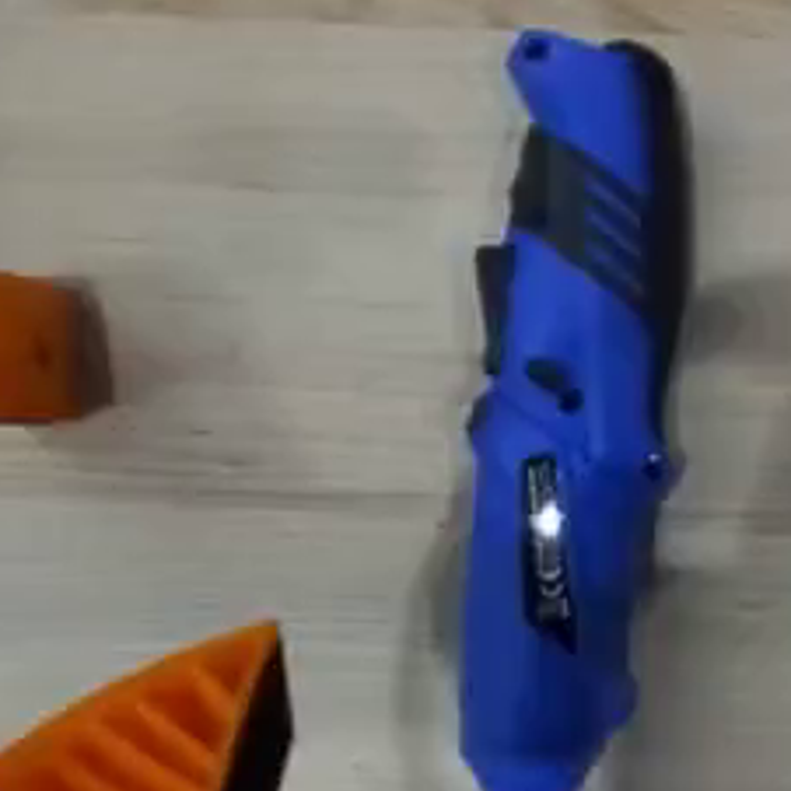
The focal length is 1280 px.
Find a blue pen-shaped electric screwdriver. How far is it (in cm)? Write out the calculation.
Position in the image: (582, 274)
Edge pixels: (472, 451), (675, 463)
Apparent span = √((675 − 472)² + (463 − 451)²) = 203 px
Physical span ≈ 5.4 cm
Depth = focal length × physical span ÷ apparent span = 1280 × 5.4 ÷ 203 = 34.0 cm
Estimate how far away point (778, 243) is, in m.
0.360
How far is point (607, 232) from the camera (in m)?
0.325
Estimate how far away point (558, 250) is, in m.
0.327
